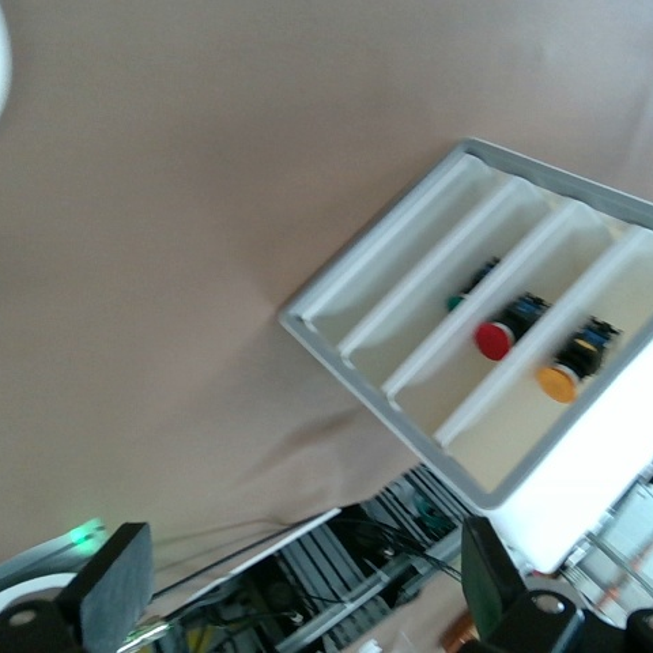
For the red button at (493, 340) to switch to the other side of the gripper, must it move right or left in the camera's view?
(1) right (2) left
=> 2
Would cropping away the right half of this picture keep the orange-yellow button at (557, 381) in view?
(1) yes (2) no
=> 2
